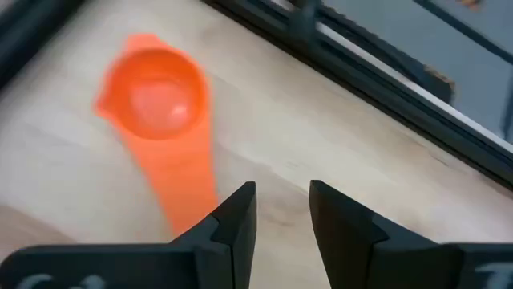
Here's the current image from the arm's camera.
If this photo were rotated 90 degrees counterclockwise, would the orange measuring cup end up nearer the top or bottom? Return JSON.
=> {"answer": "bottom"}
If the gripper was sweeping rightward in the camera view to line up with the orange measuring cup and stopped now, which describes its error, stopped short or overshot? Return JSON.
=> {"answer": "overshot"}
